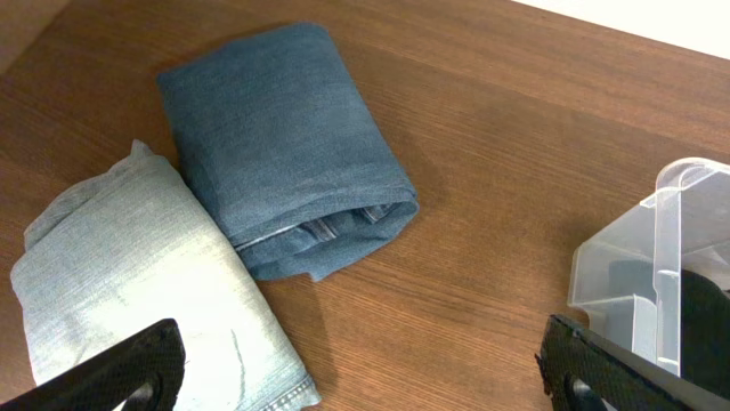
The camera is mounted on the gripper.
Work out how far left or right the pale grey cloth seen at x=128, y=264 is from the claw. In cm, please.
18.6 cm to the left

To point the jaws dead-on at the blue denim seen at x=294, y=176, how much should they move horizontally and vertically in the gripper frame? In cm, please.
6.0 cm to the left / 4.4 cm down

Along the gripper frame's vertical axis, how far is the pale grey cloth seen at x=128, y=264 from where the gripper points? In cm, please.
9.5 cm down

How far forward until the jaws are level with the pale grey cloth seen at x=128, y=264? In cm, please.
16.7 cm

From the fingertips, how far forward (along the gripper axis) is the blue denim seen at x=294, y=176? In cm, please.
22.4 cm

